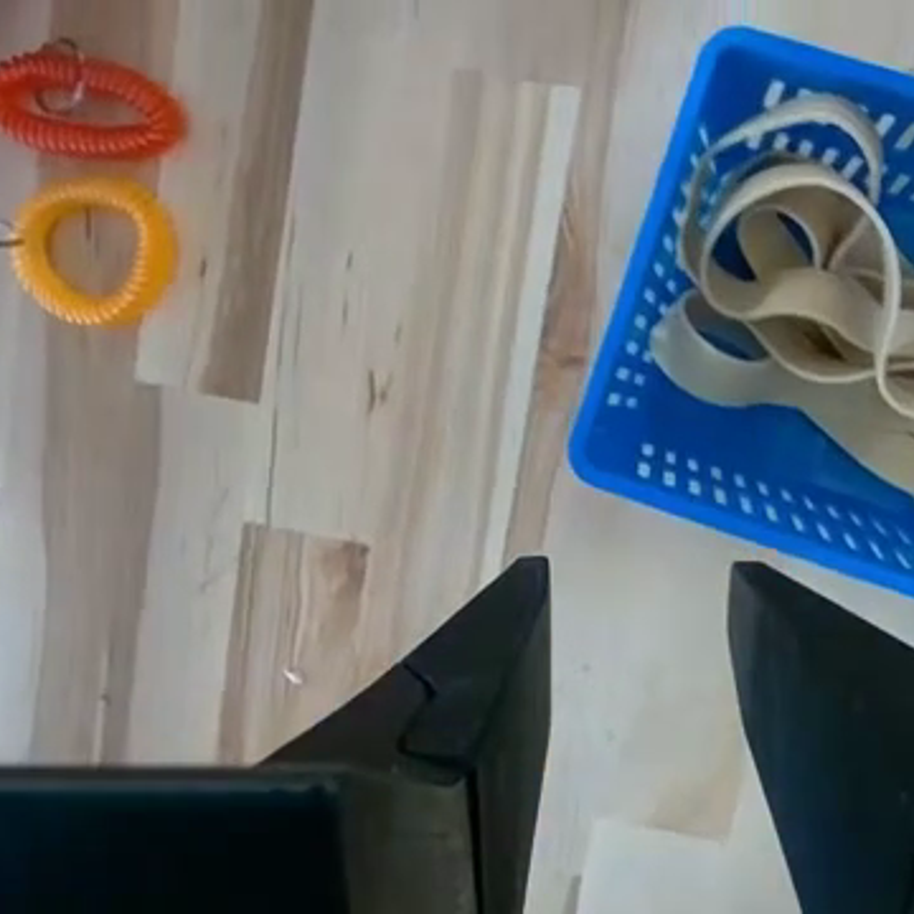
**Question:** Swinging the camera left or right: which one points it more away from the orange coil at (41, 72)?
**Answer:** Right

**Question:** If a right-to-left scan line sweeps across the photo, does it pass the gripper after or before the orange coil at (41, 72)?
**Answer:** Before

